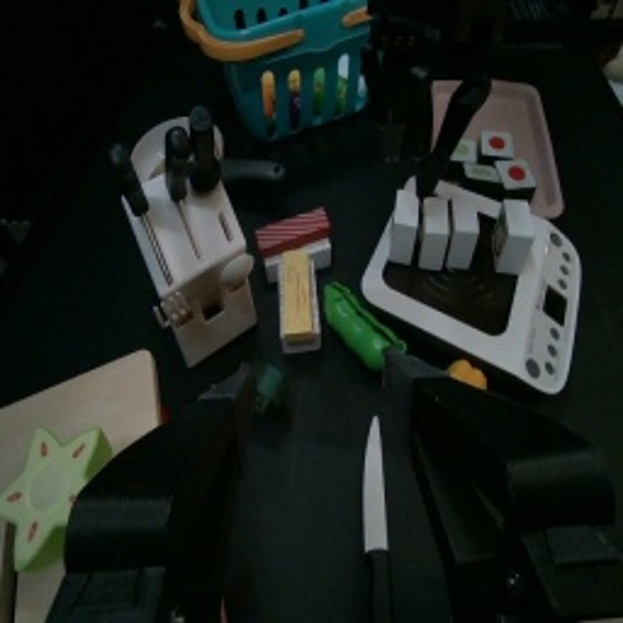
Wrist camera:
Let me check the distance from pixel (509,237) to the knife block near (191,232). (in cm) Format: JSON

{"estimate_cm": 23.3}

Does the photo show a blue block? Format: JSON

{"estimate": false}

